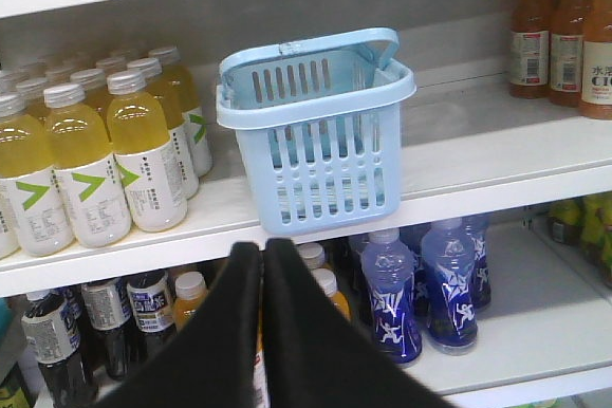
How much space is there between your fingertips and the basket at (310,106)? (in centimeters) 36.4 centimetres
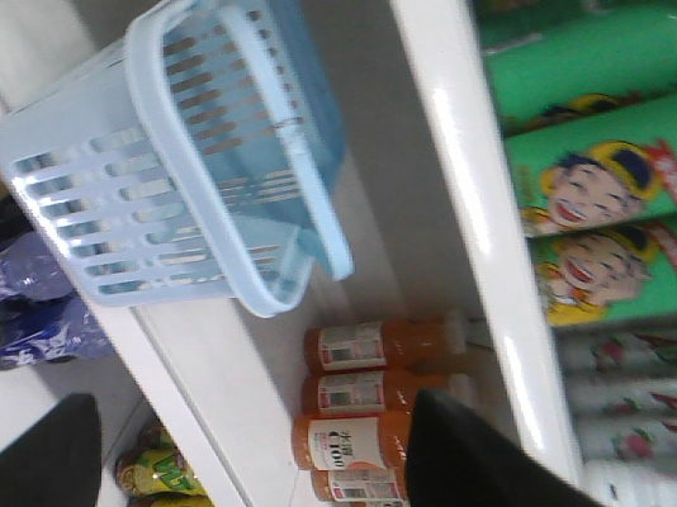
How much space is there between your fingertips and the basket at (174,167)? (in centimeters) 20.7 centimetres
